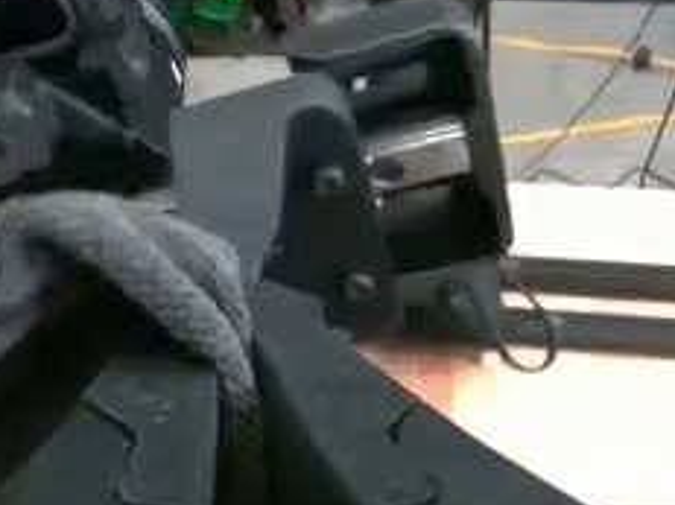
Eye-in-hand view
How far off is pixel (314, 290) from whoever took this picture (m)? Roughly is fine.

0.19

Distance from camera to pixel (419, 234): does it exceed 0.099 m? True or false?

True.

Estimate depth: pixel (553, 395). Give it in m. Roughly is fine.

0.67

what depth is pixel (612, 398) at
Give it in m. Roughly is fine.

0.67

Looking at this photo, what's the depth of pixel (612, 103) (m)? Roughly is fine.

2.54

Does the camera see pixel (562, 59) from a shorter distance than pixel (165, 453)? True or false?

False.

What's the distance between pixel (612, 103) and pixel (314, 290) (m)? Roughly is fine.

2.48

